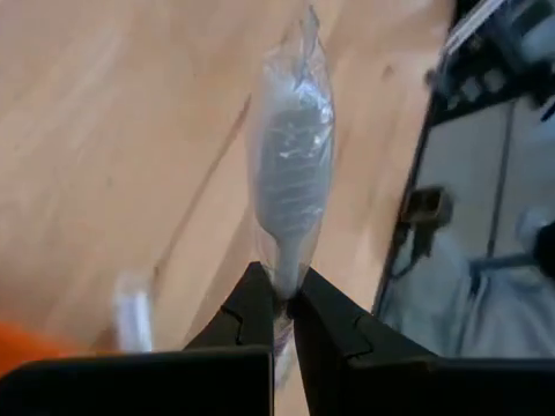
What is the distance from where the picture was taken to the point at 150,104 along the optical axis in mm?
297

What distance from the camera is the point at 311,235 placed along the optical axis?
9.2 centimetres

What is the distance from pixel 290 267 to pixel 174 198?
0.223 metres

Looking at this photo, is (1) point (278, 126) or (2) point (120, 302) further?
(2) point (120, 302)

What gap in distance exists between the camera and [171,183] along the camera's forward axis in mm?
298

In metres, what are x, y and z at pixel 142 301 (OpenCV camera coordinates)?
(-0.100, 0.069, 0.269)

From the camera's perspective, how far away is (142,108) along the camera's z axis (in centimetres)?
29.2

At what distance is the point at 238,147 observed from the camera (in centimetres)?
34.1

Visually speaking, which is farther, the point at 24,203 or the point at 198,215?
the point at 198,215

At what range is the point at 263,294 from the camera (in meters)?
0.083

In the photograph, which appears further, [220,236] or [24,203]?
[220,236]

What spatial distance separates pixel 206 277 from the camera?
302 millimetres

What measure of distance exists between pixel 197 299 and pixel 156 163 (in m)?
0.114

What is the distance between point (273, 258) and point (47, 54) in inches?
10.28

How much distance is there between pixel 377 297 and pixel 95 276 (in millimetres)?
297

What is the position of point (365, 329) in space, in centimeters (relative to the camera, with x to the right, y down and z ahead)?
(1.6, 2.2, 6.8)

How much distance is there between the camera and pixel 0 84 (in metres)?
0.234
